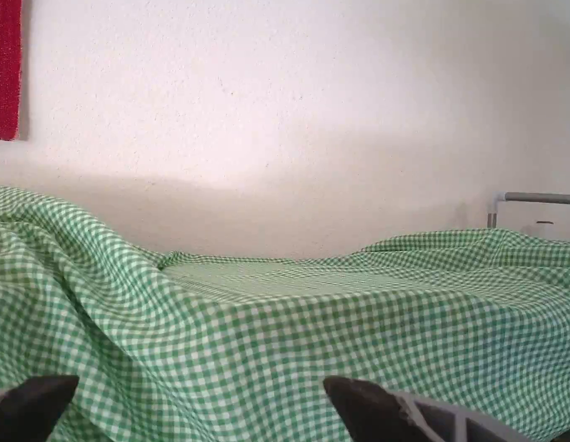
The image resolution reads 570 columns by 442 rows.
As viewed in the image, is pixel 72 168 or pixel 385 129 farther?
pixel 385 129

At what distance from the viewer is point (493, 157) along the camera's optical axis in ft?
2.379

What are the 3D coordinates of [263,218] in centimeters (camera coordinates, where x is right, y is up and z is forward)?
(-2.6, 0.5, 56.0)

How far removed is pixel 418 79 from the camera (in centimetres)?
65.6

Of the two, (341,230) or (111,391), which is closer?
(111,391)

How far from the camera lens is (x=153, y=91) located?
1.635 ft

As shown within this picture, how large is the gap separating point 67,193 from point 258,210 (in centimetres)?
24.8

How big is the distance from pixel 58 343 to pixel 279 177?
41.1cm

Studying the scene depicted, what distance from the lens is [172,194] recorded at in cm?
51.0

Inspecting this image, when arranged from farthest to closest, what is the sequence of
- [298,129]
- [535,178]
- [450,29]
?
[535,178]
[450,29]
[298,129]

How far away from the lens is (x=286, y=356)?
0.195 meters

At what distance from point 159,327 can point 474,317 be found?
18.0cm

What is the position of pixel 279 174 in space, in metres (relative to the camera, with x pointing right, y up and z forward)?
(-0.004, 0.065, 0.568)

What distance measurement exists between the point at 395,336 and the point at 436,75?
1.844ft

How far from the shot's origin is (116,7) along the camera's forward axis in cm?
47.8

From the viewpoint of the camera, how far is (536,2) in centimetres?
77.7

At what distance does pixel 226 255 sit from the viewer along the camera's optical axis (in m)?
0.539

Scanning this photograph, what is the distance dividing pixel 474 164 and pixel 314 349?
60.7 cm

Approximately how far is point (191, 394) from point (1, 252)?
14.2 centimetres

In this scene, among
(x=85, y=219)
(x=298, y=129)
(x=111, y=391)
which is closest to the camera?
(x=111, y=391)

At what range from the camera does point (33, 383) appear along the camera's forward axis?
8.6cm

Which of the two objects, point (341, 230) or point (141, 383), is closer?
point (141, 383)

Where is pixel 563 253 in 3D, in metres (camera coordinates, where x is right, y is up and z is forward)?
(0.250, -0.025, 0.369)
